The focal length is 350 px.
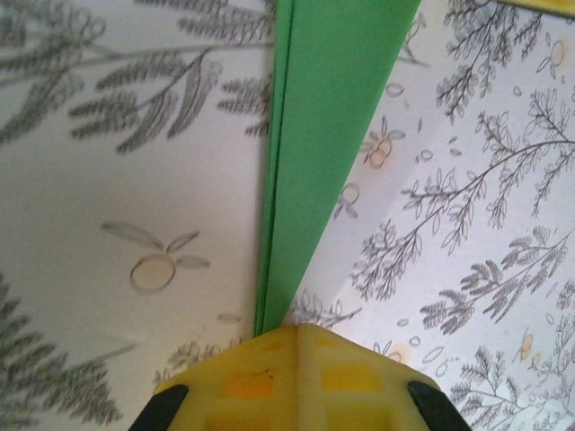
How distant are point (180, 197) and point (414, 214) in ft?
0.236

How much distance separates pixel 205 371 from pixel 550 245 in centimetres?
17.0

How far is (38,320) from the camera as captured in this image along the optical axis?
0.204 feet

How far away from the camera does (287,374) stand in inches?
2.62

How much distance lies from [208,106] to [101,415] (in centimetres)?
6.7

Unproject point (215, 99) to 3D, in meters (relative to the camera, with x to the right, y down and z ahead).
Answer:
(-0.015, -0.023, 0.070)

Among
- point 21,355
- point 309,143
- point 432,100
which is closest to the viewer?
point 21,355

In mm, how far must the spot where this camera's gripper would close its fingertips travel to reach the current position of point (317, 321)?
8

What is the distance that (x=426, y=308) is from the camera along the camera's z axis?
123mm

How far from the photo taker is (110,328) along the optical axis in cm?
6.9

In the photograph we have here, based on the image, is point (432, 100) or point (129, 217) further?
point (432, 100)

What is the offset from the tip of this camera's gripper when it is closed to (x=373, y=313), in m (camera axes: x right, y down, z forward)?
(0.024, -0.004, 0.015)

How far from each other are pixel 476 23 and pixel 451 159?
4.1cm

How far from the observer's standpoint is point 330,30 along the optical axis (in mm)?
78

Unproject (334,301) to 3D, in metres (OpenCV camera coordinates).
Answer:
(0.012, 0.024, 0.099)

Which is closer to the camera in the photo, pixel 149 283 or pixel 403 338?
pixel 149 283

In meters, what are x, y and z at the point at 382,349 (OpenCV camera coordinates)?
(0.030, 0.044, 0.115)

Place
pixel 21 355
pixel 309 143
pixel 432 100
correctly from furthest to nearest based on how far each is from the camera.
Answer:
1. pixel 432 100
2. pixel 309 143
3. pixel 21 355

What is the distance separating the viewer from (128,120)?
63mm

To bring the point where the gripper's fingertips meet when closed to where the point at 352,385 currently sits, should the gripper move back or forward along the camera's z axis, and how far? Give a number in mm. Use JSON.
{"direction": "back", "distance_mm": 21}

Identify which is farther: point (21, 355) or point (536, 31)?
point (536, 31)

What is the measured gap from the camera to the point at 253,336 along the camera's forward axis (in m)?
0.087

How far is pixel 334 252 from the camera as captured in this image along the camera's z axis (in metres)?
0.095

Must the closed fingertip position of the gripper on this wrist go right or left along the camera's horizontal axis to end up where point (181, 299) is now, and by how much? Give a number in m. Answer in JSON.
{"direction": "left", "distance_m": 0.025}

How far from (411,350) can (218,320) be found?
3.04 inches

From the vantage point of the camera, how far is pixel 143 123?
0.064 meters

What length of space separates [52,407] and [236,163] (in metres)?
0.060
